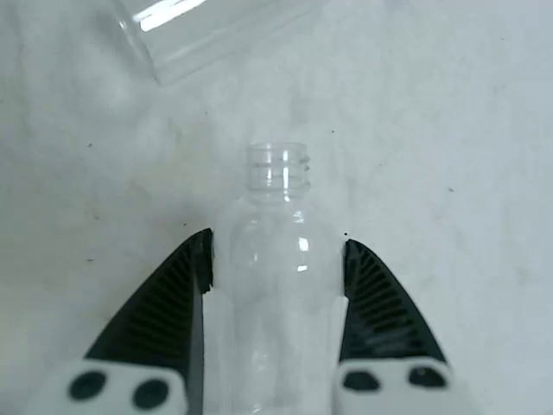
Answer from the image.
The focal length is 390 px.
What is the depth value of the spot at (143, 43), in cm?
16.2cm.

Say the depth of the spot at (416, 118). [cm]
18.9cm.

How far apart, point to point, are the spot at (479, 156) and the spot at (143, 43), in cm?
16.3cm.

